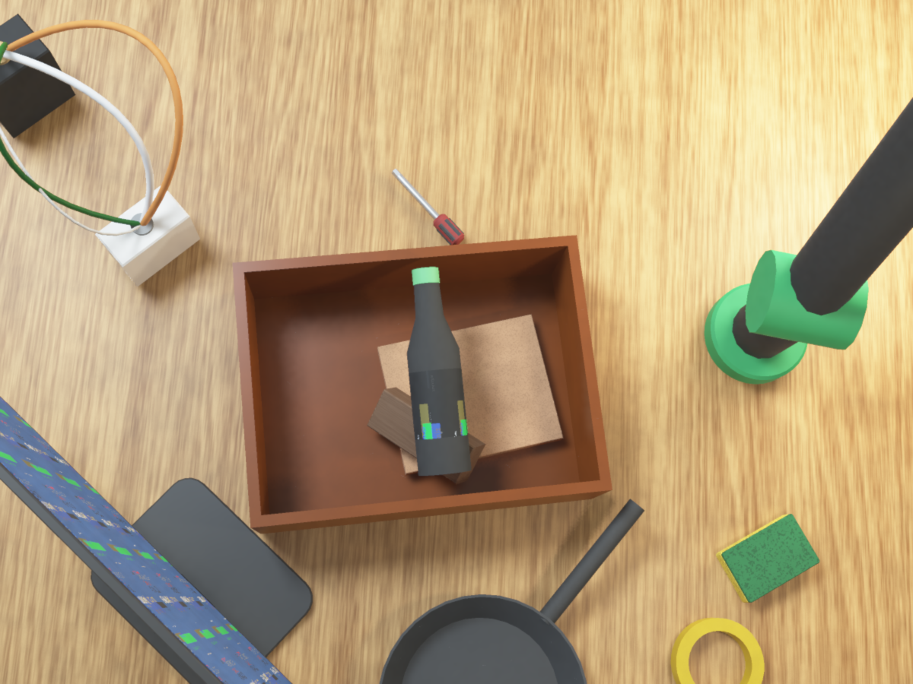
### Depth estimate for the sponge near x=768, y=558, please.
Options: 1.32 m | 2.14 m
1.32 m

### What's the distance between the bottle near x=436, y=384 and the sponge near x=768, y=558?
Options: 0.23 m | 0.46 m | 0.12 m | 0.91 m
0.46 m

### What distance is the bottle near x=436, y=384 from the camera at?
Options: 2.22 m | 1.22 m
1.22 m

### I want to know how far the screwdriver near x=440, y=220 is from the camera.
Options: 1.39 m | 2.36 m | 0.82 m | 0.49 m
1.39 m

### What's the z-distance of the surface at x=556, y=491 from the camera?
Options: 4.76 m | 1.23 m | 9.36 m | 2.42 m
1.23 m

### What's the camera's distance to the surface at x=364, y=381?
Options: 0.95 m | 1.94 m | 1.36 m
1.36 m

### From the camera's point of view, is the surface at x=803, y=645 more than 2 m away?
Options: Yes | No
No

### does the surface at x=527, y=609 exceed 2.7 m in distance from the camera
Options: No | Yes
No

